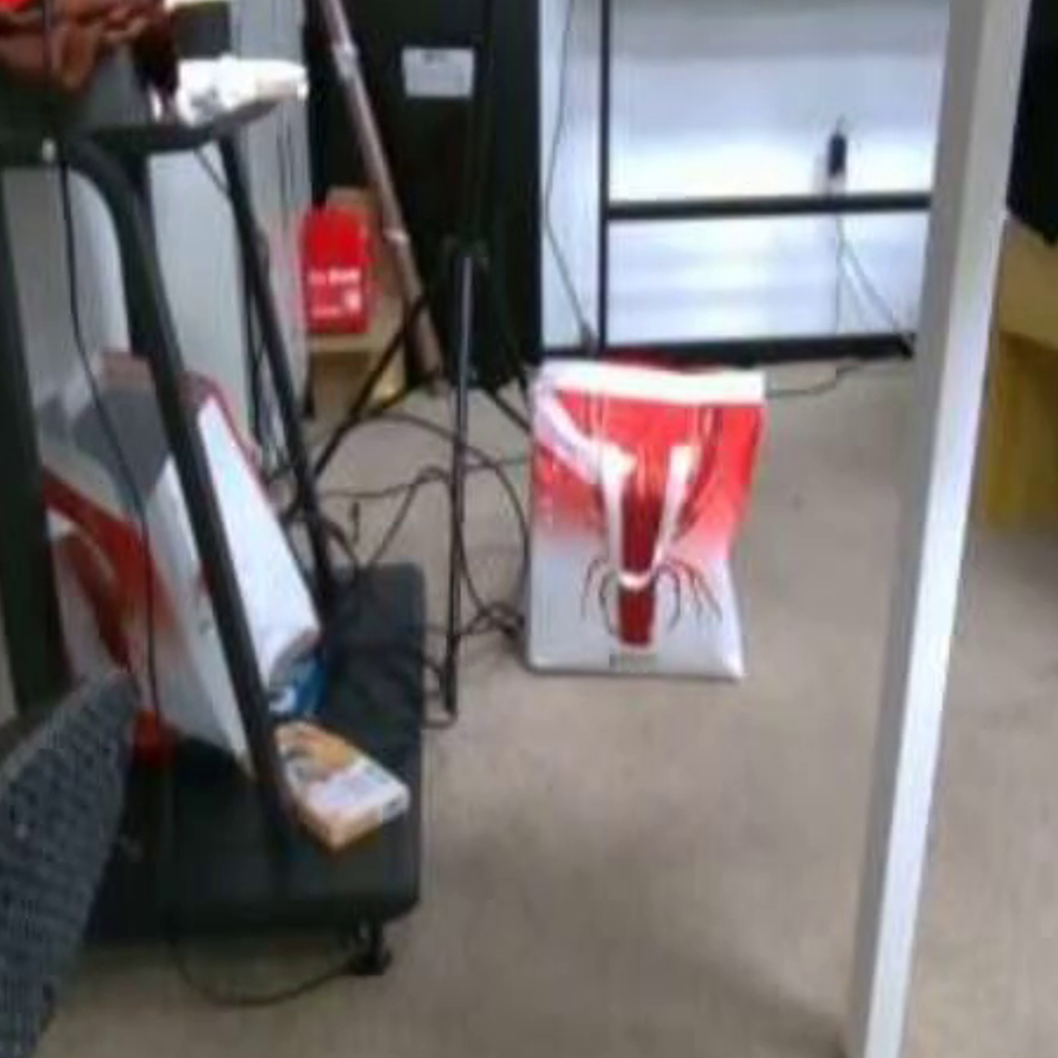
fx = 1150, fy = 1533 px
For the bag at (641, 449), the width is 0.27 meters.
